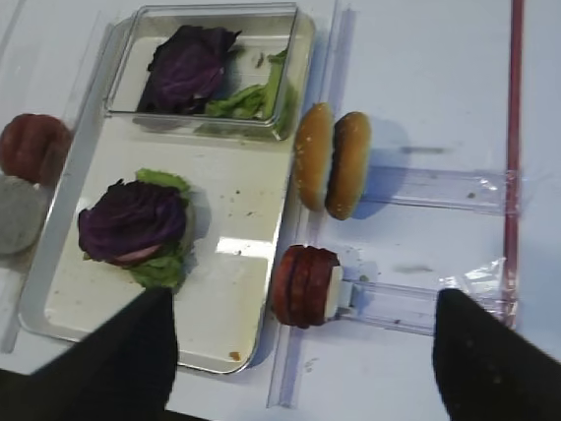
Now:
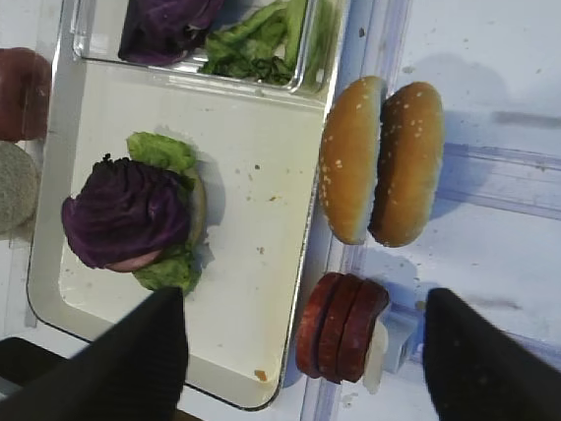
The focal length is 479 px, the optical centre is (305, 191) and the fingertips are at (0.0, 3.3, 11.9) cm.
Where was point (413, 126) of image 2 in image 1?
[353, 127]
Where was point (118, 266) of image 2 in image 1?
[123, 257]
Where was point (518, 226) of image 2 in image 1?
[422, 215]
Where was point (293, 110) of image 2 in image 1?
[266, 152]
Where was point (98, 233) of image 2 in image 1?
[113, 229]
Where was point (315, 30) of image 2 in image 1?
[285, 97]
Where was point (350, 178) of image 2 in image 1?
[317, 147]
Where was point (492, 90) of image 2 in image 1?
[398, 135]
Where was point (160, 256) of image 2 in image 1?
[159, 251]
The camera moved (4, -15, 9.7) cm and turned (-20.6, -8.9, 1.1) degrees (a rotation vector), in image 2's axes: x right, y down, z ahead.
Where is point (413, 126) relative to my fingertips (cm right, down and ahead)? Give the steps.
Same point in image 1: (353, 127)
Lens distortion: small
With the camera's turn undone = (353, 127) rotated by (20.6, 8.9, -1.1) degrees = (439, -73)
Shift in y = -73 − 126 = -199 px
Pixels from centre = -73 − 191 = -264 px
Depth = (focal length × move down − pixels from centre × move ahead) / shift = (479 × (-15) − (-264) × 9.7) / (-199) = (-7185 − (-2560.8)) / (-199) = -4624.2 / (-199) = 23.2 cm
Right of the camera = (x − centre x) × depth / focal length = (413 − 305) × 23.2 / 479 = 5.2 cm
Down from the camera = (y − centre y) × depth / focal length = (126 − 191) × 23.2 / 479 = -3.1 cm
From the fingertips = (right, down, depth) − fingertips = (5.2, -3.1, 23.2) − (0.0, 3.3, 11.9) = (5.2, -6.4, 11.3) cm
Between the fingers? no
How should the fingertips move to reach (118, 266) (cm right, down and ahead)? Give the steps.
Same point in image 1: (123, 257)
Lens distortion: small
With the camera's turn undone = (123, 257) rotated by (20.6, 8.9, -1.1) degrees = (202, 86)
Shift in y = 86 − 266 = -180 px
Pixels from centre = 86 − 191 = -105 px
Depth = (focal length × move down − pixels from centre × move ahead) / shift = (479 × (-15) − (-105) × 9.7) / (-180) = (-7185 − (-1018.5)) / (-180) = -6166.5 / (-180) = 34.3 cm
Right of the camera = (x − centre x) × depth / focal length = (118 − 305) × 34.3 / 479 = -13.4 cm
Down from the camera = (y − centre y) × depth / focal length = (266 − 191) × 34.3 / 479 = 5.4 cm
From the fingertips = (right, down, depth) − fingertips = (-13.4, 5.4, 34.3) − (0.0, 3.3, 11.9) = (-13.4, 2.1, 22.4) cm
Between the fingers? no
